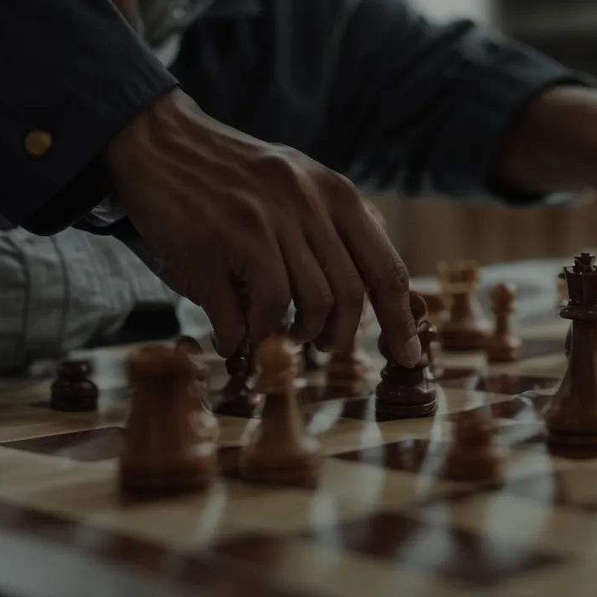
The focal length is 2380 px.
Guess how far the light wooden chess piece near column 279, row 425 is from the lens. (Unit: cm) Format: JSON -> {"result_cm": 75.1}
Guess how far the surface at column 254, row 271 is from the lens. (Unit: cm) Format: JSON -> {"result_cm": 83.3}
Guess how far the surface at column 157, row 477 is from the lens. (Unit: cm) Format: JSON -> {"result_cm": 73.1}
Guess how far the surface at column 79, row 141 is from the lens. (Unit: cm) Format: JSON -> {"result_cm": 83.9}
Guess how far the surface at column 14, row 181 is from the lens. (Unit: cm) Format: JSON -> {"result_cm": 85.0}
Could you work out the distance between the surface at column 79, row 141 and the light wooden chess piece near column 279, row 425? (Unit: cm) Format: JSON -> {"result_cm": 15.3}
